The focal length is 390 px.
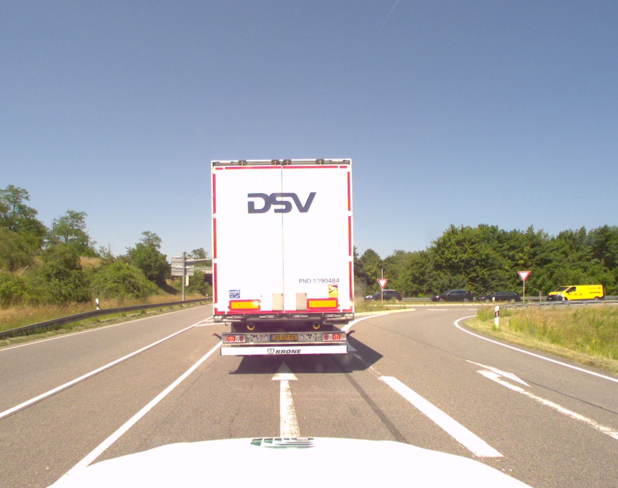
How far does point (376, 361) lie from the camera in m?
8.47

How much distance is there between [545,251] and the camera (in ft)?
191

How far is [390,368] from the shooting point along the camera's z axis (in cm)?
769

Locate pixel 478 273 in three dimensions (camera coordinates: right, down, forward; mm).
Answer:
(21733, 3967, 52371)

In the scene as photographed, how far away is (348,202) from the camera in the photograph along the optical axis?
7.36 m

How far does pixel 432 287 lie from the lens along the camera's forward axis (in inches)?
2192

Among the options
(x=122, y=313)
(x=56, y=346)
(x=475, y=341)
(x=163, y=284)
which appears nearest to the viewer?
(x=56, y=346)

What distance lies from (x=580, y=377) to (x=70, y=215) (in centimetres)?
8760

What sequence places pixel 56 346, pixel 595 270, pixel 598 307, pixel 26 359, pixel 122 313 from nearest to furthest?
pixel 26 359
pixel 56 346
pixel 122 313
pixel 598 307
pixel 595 270

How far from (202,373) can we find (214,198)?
3228 mm

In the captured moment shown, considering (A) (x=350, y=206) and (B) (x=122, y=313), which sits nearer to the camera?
(A) (x=350, y=206)

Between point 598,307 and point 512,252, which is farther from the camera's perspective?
point 512,252

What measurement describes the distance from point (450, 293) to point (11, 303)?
40.4m

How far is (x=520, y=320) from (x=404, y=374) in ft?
47.6

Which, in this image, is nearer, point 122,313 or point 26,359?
point 26,359

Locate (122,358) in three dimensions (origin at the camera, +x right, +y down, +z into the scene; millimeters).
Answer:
(-4444, 2672, 8629)

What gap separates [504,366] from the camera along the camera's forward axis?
7.90m

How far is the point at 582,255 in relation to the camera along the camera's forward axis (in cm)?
5652

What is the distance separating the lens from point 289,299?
7444mm

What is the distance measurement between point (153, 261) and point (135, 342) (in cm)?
6125

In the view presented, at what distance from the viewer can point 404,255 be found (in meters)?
80.6

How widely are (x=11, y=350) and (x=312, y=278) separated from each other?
30.0 ft

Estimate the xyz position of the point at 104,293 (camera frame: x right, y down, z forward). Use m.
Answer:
(-17.80, 4.26, 32.04)
